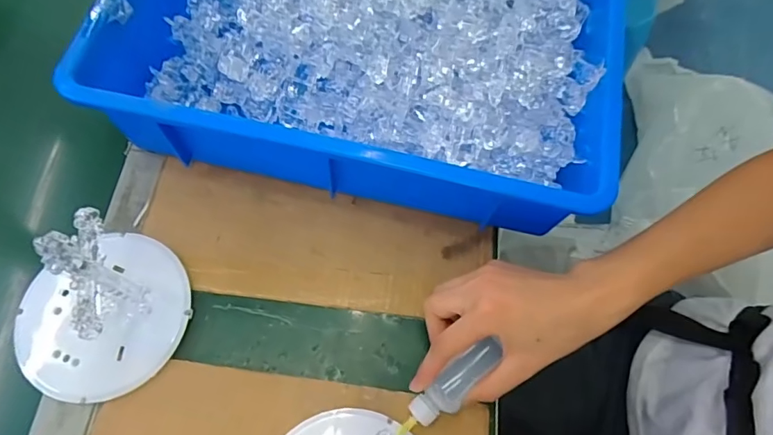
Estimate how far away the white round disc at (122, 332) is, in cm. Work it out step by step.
Opposite edges: (15, 319), (190, 319)
Actual span ~ 13.7 cm
Span in the image = 190 - 15 = 175 px
Focal length ~ 470 px
Depth = focal length * actual span / span in the image = 470 * 13.7 / 175 = 36.8 cm
